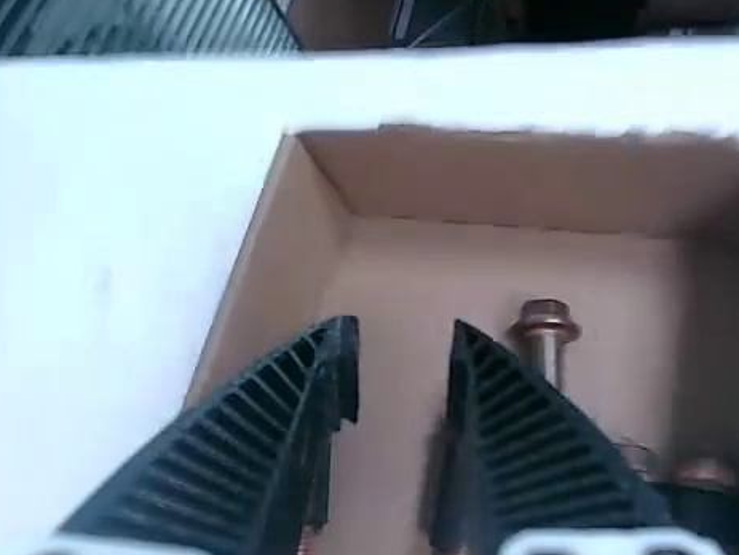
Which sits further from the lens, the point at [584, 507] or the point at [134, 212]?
The point at [134, 212], I'd say.
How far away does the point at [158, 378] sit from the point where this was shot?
The camera is 27.3 cm from the point at [158, 378].
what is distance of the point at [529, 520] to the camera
I'd estimate 8.6 cm.
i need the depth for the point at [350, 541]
Roughly 22.3 cm.
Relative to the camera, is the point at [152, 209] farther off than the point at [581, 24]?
no
